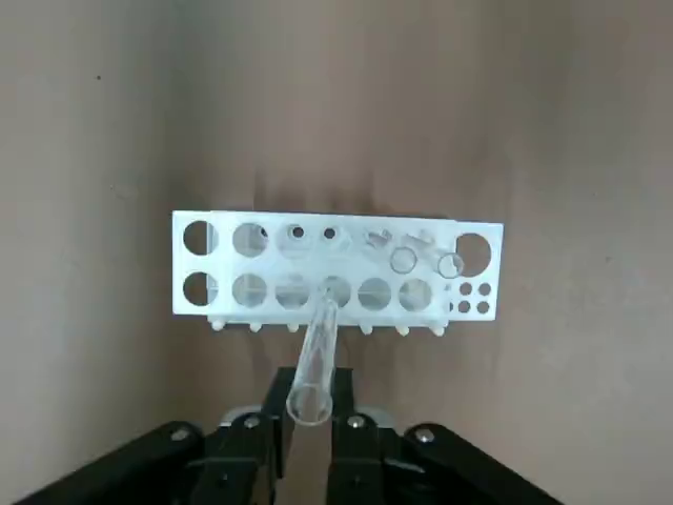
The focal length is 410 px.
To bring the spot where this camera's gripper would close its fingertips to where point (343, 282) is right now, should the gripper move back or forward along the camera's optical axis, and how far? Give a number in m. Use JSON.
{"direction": "forward", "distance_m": 0.117}

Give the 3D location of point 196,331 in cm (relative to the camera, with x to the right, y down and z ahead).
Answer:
(-12.8, 6.6, 36.7)

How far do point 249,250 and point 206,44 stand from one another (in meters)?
0.19

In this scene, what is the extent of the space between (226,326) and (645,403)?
41.9cm

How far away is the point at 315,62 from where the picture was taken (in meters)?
0.35

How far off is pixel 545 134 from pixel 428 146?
108 millimetres

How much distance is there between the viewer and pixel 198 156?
1.147ft

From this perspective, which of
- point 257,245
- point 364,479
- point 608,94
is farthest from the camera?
point 608,94

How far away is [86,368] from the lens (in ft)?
1.20

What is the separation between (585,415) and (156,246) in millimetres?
441

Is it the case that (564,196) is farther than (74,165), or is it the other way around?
(564,196)

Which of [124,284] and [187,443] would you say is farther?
[124,284]

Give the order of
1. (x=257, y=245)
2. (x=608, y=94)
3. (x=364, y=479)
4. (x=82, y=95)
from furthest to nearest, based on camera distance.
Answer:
1. (x=608, y=94)
2. (x=82, y=95)
3. (x=257, y=245)
4. (x=364, y=479)

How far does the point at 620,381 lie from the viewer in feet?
1.32

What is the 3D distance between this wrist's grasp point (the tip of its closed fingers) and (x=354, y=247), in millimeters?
131

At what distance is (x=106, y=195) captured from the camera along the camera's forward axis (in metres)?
0.35

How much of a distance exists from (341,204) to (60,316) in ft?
0.88

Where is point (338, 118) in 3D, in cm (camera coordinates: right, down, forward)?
(0.0, -12.1, 35.3)

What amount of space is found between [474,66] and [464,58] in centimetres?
1.2

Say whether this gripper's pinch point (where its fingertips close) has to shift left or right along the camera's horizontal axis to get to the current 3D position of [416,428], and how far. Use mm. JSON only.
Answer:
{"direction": "right", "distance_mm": 30}

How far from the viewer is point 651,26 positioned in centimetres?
36.2

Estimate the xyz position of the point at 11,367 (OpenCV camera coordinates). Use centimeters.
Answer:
(-29.2, 9.8, 36.0)

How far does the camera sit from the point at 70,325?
0.36 meters

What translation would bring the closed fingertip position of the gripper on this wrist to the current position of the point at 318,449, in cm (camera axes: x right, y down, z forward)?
(-1.1, 13.2, 23.2)

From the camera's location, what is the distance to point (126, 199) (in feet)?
1.15

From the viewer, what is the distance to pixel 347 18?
344 millimetres

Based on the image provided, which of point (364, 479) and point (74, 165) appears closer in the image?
point (364, 479)
